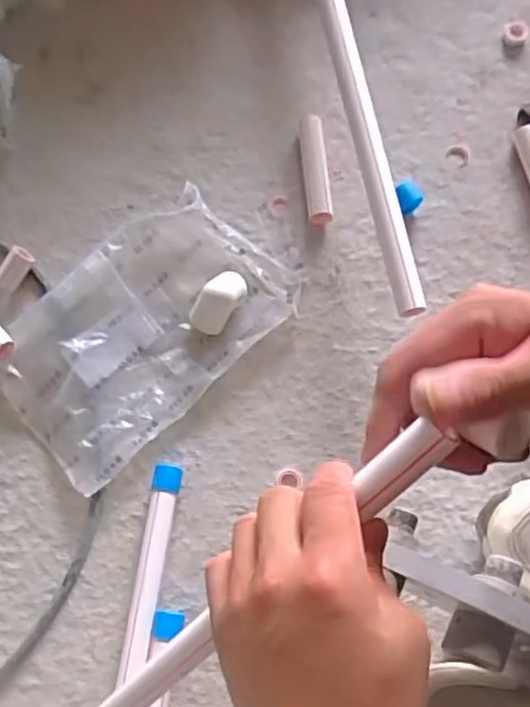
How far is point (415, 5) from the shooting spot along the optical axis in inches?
28.54

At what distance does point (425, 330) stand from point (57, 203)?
41.7 cm

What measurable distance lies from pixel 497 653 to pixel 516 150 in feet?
1.469

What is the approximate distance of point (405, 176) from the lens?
657 millimetres

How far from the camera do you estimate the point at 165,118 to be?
65.4cm

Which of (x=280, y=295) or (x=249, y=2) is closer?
(x=280, y=295)

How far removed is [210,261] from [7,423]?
0.221 m

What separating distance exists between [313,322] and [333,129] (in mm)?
185

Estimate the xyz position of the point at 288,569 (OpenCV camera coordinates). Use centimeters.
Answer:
(1.0, 9.1, 28.0)

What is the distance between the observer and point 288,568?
0.280 meters

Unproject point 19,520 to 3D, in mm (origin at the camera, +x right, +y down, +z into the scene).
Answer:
(-198, 134, 530)

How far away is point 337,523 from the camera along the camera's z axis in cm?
28.6

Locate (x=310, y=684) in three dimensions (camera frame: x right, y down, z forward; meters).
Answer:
(0.018, 0.130, 0.256)

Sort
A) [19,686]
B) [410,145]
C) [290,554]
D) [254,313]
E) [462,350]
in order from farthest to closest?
[410,145] → [254,313] → [19,686] → [462,350] → [290,554]

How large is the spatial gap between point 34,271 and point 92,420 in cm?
14.4

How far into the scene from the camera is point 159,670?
0.360 meters

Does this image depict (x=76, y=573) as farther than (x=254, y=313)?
No

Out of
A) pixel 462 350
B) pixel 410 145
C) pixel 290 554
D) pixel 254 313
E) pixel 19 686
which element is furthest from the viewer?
pixel 410 145

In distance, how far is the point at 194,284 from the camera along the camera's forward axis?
0.606 m

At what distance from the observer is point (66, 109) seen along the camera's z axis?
65.9 centimetres

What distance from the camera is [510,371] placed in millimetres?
297

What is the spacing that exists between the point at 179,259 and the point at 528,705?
17.12 inches

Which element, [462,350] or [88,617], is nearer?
[462,350]
